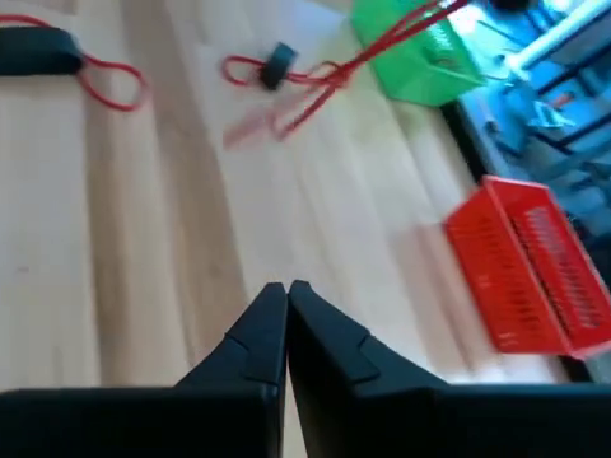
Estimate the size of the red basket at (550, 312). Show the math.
Real size ≈ 13.9 cm
Edges: (478, 190), (572, 355)
Size in pixels = √((572 - 478)² + (355 - 190)²) = 190 px
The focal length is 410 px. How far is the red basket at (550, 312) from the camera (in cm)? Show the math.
Depth = focal length × real size / size in pixels = 410 × 13.9 / 190 = 30.0 cm
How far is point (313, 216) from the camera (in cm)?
30.4
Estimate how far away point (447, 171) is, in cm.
43.7
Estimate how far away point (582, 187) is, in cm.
282.9
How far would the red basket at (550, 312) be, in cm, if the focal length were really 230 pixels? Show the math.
Depth = focal length × real size / size in pixels = 230 × 13.9 / 190 = 16.8 cm
